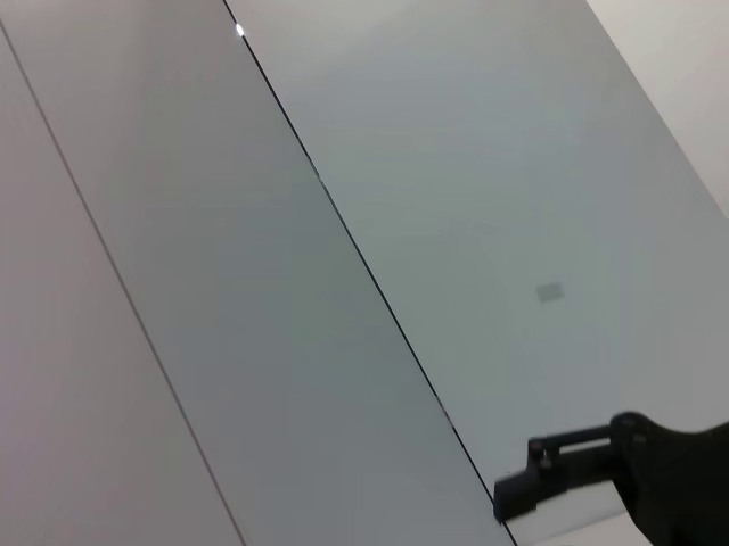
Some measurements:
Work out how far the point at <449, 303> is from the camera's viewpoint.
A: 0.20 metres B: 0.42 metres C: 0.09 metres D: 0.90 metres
D: 0.90 metres
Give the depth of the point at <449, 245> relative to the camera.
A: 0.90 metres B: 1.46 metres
A: 0.90 metres
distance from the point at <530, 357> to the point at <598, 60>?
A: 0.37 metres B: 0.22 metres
A: 0.37 metres
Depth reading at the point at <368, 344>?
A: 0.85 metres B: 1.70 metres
A: 0.85 metres
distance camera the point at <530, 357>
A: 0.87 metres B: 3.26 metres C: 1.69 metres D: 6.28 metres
A: 0.87 metres
